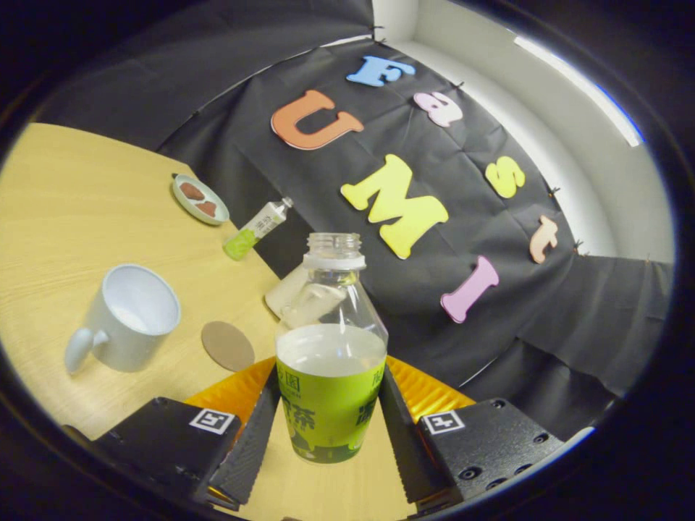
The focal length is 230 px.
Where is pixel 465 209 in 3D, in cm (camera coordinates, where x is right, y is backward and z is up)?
(45.9, -79.9, 22.6)

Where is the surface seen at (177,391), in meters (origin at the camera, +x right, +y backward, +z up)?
(-0.179, -0.157, -0.162)

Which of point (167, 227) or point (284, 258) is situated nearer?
point (167, 227)

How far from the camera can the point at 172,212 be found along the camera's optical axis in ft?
1.359

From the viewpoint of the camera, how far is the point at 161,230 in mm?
343

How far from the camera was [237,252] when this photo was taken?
1.678 ft

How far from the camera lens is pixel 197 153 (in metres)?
0.657

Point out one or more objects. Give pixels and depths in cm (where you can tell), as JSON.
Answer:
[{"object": "round brown coaster", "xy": [227, 345], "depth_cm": 29.8}, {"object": "white cup", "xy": [127, 318]}, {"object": "bottle", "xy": [331, 362], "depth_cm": 9.8}]

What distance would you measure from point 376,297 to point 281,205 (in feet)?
1.528

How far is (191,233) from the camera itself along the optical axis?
0.438 m

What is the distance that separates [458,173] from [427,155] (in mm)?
148

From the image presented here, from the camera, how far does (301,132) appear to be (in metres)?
0.703

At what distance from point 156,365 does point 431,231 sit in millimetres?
847

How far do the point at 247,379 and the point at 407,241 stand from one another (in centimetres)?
74.5

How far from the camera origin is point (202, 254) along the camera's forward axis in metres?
0.427

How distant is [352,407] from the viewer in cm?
10.0

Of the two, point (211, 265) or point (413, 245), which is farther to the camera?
point (413, 245)

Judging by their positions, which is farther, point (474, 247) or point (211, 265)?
point (474, 247)
